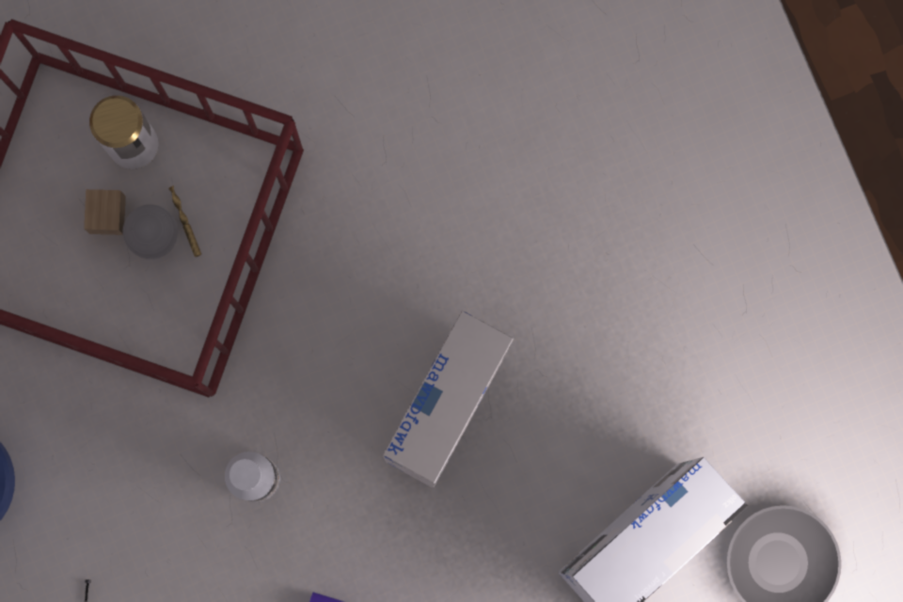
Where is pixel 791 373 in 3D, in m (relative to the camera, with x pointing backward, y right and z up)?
(-2.208, 0.355, -0.076)

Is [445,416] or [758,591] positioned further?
[758,591]

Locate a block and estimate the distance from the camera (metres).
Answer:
[104, 212], 2.178 metres

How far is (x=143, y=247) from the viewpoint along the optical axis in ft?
7.098

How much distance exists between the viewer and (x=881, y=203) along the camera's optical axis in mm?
3010

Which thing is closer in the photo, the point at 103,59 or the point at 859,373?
the point at 103,59

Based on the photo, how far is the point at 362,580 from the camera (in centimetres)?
217.8

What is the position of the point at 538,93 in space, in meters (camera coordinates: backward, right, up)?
(-2.236, 0.092, 0.220)

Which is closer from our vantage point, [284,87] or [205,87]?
[205,87]

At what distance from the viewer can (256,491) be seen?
6.776 ft

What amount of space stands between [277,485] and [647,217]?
477 mm

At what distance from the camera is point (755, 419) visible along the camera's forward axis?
7.224 feet

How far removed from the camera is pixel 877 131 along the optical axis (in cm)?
302.1

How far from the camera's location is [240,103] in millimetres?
2069

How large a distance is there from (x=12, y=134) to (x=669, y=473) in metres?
0.770

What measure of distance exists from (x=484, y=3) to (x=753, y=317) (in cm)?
43.8

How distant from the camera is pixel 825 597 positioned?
2.145m

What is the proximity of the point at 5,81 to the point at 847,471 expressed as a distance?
95.2cm
